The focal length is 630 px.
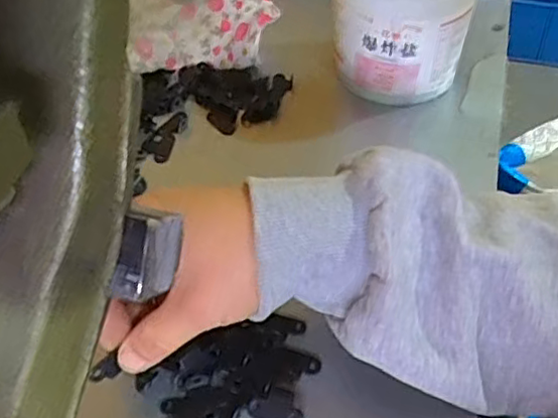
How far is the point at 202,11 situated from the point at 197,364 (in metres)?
0.308

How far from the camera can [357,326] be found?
294mm

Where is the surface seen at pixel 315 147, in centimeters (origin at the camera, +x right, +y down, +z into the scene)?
(2.8, -4.7, 47.6)

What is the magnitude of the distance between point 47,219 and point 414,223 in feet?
0.643

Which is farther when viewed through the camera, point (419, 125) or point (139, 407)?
point (419, 125)

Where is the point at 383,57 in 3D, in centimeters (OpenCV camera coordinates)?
(7.8, -11.3, 46.3)

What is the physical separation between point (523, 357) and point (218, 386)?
15.7 cm

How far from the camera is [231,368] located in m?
0.340

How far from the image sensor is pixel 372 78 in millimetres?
483

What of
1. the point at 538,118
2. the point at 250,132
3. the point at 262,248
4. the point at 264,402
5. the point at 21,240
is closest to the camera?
the point at 21,240

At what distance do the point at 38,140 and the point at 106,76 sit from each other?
19 mm

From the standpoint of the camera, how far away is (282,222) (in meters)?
0.285

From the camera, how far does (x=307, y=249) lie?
11.26 inches

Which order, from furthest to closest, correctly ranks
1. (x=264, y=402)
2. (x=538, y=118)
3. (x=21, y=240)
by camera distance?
(x=538, y=118)
(x=264, y=402)
(x=21, y=240)

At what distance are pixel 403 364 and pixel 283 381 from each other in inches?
2.96

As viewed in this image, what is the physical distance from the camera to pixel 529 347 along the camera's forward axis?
0.298 metres

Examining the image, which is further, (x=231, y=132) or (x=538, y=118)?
(x=538, y=118)

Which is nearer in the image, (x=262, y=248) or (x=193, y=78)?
(x=262, y=248)

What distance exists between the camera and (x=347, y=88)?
509 millimetres

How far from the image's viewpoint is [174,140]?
0.480 meters

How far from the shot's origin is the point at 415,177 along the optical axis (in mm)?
299

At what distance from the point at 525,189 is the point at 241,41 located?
0.379 m

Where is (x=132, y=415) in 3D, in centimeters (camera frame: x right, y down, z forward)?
(-7.3, 10.4, 33.1)
